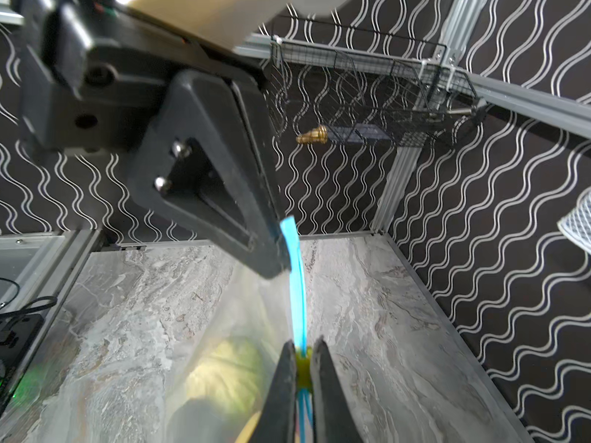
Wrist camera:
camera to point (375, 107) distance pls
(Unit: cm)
approximately 55.0 centimeters
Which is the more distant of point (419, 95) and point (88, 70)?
point (419, 95)
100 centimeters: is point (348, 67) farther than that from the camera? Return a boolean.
false
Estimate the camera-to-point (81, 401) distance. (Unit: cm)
approximately 35.1 centimeters
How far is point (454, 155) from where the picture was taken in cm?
approximately 52.2 centimeters
